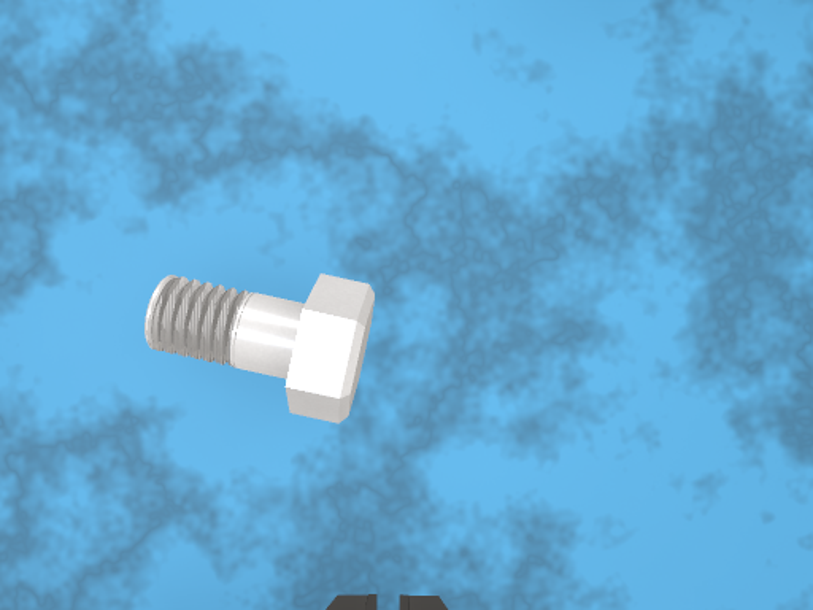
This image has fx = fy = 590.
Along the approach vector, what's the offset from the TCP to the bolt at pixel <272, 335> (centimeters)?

0.6

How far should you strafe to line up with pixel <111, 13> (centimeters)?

left by 7.7

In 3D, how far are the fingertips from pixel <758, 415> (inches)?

4.5

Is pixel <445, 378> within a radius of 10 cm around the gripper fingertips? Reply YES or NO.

YES

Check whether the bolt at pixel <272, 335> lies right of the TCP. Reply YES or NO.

NO

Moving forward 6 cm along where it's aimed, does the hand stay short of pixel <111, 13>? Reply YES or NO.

NO

